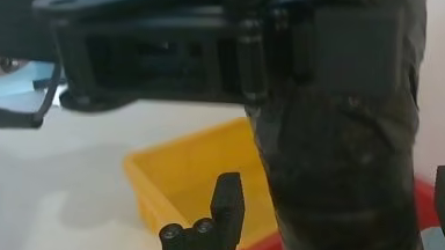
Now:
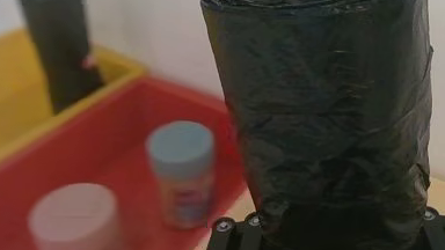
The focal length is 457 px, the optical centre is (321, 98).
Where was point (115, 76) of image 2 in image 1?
hidden
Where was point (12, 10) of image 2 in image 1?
hidden
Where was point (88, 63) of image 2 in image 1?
hidden
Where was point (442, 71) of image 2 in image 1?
out of view
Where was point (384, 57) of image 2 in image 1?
on the gripper
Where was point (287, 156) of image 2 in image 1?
on the gripper
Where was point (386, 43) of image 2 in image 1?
on the gripper
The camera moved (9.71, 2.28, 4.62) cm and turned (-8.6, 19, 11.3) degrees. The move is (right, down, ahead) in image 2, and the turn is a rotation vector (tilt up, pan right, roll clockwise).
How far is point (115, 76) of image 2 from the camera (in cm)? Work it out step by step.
Match in image 1: hidden, so can't triangulate
Estimated depth ≈ 45.9 cm
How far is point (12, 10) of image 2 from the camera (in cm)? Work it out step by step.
Match in image 1: hidden, so can't triangulate
Estimated depth ≈ 53.0 cm
